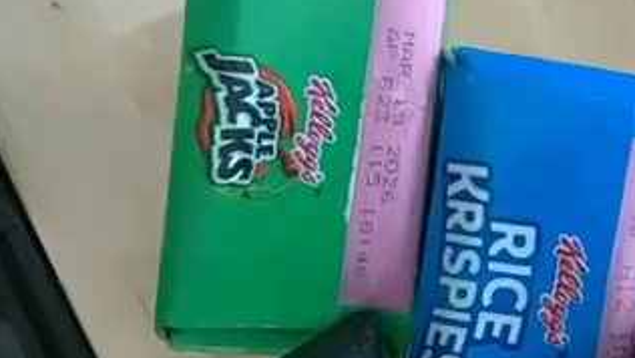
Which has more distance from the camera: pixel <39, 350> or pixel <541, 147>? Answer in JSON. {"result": "pixel <39, 350>"}
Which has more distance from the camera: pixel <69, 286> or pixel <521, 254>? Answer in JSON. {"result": "pixel <69, 286>"}
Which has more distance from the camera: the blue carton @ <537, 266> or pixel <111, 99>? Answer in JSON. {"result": "pixel <111, 99>"}
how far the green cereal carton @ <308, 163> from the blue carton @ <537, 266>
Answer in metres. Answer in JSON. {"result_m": 0.038}
